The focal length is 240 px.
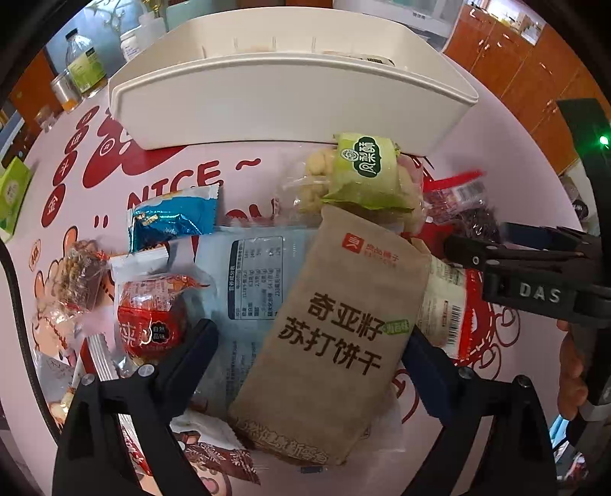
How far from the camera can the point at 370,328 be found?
91mm

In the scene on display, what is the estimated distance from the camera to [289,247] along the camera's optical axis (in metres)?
0.12

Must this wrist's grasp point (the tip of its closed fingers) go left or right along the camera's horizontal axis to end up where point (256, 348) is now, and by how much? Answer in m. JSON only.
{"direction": "left", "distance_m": 0.022}

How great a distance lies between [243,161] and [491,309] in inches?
9.54

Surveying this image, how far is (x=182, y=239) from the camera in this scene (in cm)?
15.1

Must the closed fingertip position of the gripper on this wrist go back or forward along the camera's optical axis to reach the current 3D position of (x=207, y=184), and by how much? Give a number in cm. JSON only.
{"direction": "forward", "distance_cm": 3.8}

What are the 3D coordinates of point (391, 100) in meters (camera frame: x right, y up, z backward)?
(0.062, 0.112, -0.131)

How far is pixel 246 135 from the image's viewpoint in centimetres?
17.5

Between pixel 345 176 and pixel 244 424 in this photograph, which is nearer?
pixel 244 424

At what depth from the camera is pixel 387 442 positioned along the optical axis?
0.10 m

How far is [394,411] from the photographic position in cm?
10.4

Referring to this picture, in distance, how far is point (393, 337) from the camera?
0.290ft

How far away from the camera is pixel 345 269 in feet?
0.33

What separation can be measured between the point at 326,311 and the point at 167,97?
0.18 meters

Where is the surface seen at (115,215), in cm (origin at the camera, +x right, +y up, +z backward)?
(-16.6, 3.8, -15.6)

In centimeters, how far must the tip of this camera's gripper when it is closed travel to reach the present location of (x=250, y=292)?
3.6

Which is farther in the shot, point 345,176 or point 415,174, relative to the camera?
point 415,174

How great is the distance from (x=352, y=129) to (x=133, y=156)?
21.6 cm

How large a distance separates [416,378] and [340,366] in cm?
3.3

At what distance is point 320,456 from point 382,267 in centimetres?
8.9

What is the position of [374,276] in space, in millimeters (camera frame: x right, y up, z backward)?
(30, -7, -97)

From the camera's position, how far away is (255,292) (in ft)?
0.37

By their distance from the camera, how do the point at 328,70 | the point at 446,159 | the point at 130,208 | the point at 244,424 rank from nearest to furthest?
the point at 244,424 → the point at 328,70 → the point at 130,208 → the point at 446,159

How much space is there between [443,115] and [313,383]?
0.649ft

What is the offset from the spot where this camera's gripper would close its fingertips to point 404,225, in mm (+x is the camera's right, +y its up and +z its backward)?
(64, 56, -8)

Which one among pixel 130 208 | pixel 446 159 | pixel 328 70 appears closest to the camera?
pixel 328 70

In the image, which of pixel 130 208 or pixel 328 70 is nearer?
pixel 328 70
